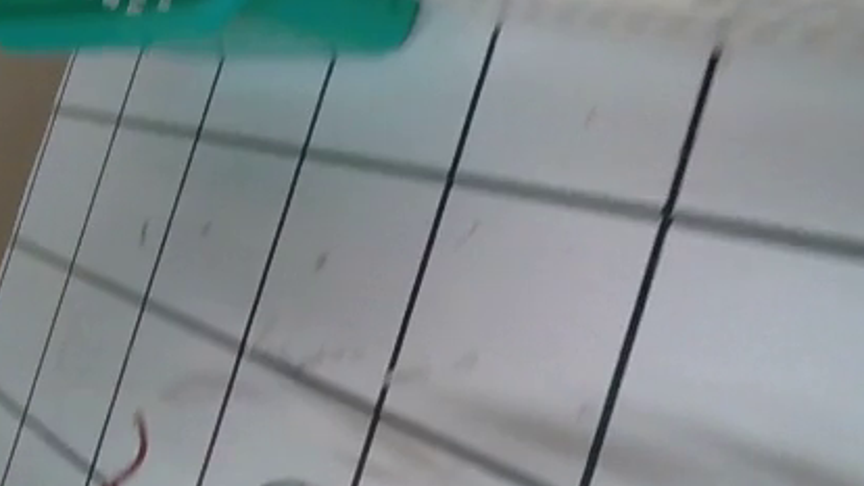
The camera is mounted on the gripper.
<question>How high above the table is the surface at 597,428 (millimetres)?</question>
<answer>0</answer>
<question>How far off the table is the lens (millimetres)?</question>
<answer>243</answer>
